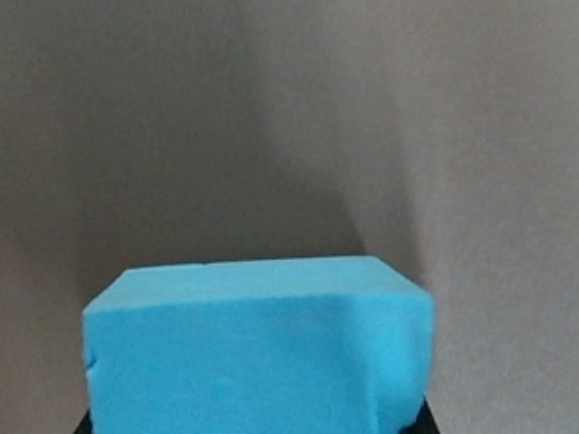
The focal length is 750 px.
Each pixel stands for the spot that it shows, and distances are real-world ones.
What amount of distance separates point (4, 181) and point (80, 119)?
0.085ft

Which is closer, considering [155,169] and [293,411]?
[293,411]

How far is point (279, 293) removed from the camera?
0.133m

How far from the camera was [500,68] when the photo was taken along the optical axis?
20.0 cm

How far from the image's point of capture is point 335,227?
0.200 m

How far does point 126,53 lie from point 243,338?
0.336ft

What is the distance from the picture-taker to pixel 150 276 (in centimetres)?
17.3

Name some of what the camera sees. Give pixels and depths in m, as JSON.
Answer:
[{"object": "blue block", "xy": [252, 423], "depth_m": 0.132}]

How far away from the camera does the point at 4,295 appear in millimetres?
201

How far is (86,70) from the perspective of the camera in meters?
0.202

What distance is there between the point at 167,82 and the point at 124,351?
92 mm

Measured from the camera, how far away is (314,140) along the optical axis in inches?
7.88

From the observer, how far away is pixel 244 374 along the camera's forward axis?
132 mm

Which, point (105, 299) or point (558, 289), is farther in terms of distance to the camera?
point (558, 289)

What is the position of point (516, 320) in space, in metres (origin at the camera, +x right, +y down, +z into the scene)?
(0.060, 0.027, 0.198)

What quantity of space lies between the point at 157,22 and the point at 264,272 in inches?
3.08

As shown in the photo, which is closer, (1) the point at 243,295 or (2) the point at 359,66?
(1) the point at 243,295

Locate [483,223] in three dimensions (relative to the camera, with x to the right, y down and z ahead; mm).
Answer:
(52, 2, 199)
